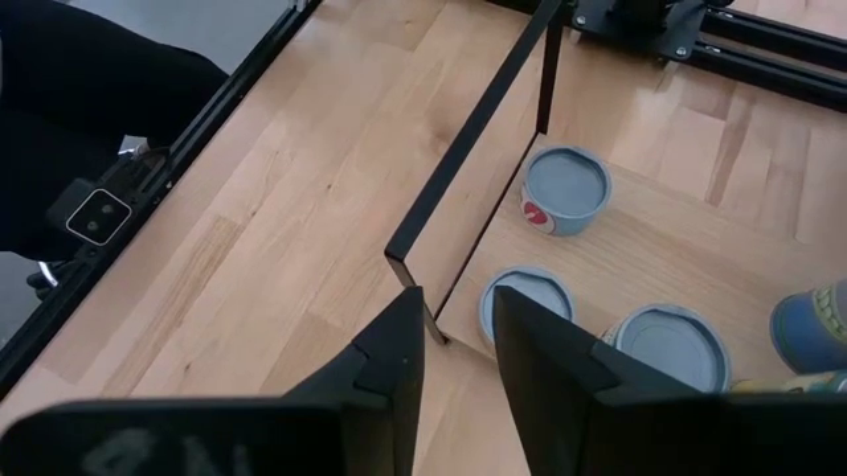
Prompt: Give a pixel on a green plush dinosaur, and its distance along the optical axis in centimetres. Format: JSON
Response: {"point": null, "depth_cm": null}

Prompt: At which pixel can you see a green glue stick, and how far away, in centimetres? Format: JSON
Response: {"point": null, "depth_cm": null}

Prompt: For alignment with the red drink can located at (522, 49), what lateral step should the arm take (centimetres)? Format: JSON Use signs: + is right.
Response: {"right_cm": null}

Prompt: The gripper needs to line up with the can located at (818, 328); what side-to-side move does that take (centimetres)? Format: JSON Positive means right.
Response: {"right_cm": 24.4}

